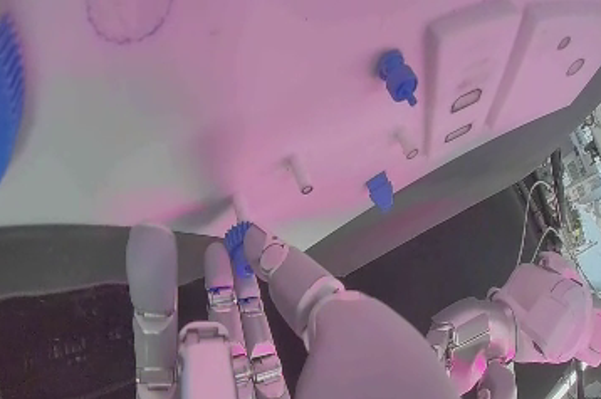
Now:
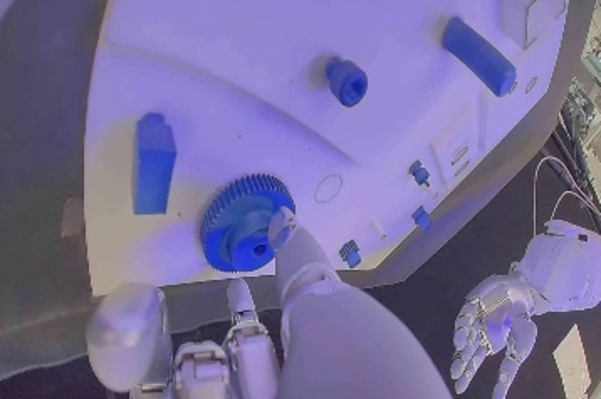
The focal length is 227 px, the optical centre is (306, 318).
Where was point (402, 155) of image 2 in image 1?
[370, 4]
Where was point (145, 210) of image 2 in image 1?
moved
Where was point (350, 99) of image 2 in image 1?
moved
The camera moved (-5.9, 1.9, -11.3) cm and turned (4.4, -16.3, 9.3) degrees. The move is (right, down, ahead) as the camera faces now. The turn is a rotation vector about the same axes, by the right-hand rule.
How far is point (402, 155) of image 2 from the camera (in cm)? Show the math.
In image 1: (370, 4)
Lens distortion: too large to triangulate
Depth by eye ≈ 16.3 cm
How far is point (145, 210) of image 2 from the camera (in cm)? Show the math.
In image 1: it moved, so can't triangulate
Depth by eye ≈ 6.4 cm
